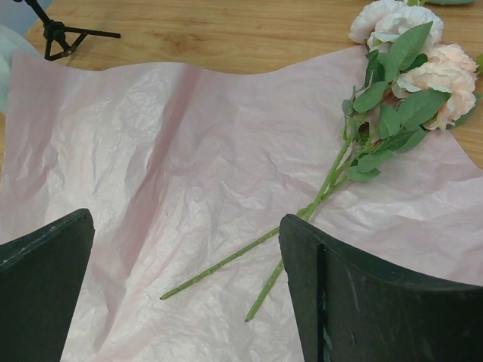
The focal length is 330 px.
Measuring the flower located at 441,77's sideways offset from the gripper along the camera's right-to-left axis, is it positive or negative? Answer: negative
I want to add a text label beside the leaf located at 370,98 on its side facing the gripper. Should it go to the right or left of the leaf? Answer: left
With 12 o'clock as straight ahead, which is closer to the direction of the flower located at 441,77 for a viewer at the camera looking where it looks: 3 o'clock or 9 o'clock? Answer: 3 o'clock
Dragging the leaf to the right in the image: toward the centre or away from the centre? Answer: away from the centre
